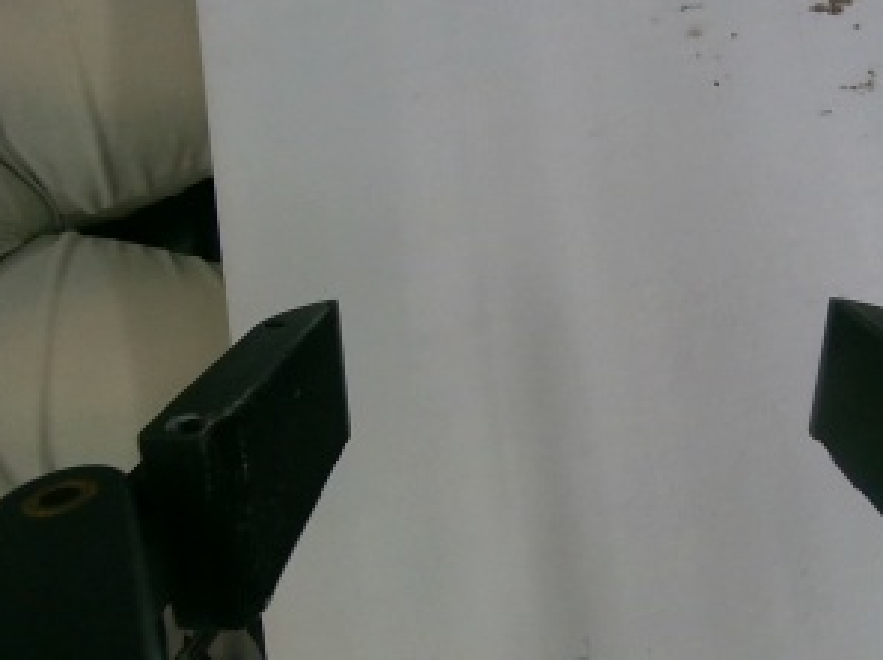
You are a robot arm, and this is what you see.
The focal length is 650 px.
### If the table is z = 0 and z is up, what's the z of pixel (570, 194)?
approximately 0.0 inches

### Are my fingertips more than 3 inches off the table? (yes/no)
yes

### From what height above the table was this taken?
approximately 8.7 inches

